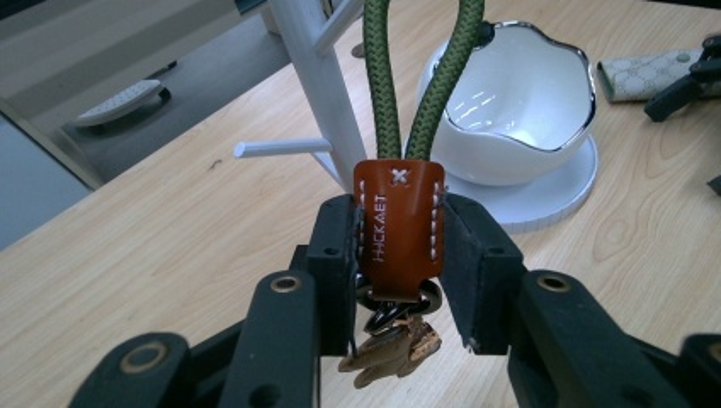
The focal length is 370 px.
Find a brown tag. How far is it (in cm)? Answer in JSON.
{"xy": [398, 189], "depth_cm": 9.1}
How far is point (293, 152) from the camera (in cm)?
17.7
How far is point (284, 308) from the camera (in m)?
0.065
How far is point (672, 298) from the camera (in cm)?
23.9
